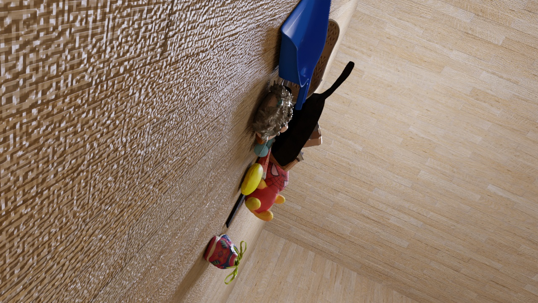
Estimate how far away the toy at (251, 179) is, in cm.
105.4
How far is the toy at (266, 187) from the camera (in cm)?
129.5
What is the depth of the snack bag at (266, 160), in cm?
117.2
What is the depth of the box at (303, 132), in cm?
123.3
